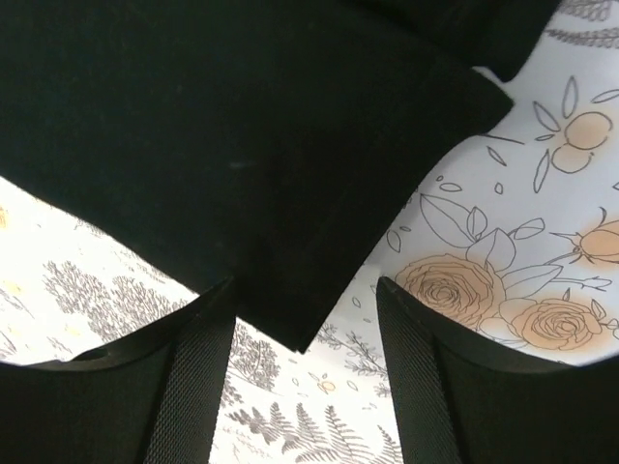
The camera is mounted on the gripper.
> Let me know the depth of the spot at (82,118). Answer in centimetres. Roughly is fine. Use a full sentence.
In this image, the depth of the spot at (82,118) is roughly 14 cm.
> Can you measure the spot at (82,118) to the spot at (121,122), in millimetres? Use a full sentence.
The vector from the spot at (82,118) to the spot at (121,122) has a length of 18 mm.
